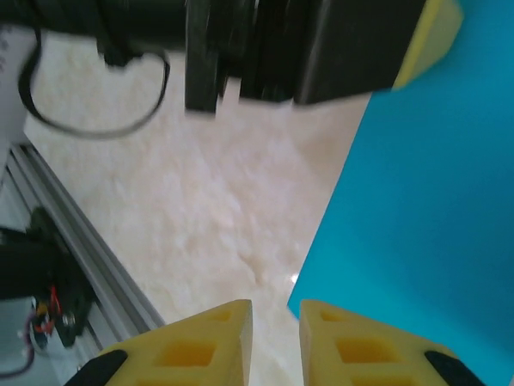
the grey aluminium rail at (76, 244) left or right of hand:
left
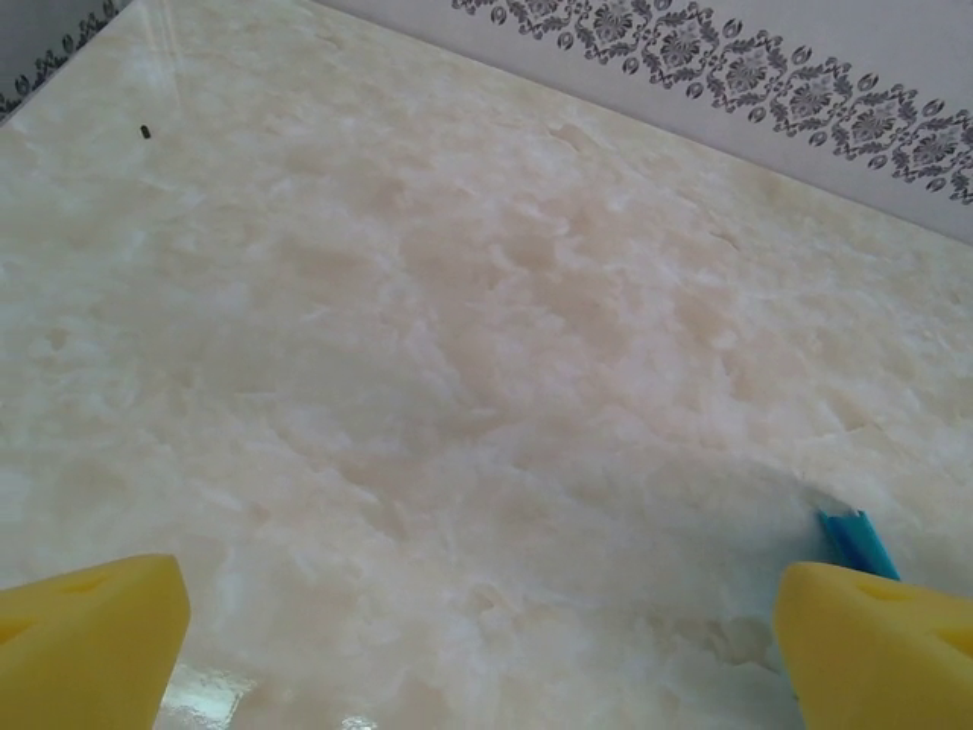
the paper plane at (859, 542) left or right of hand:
right
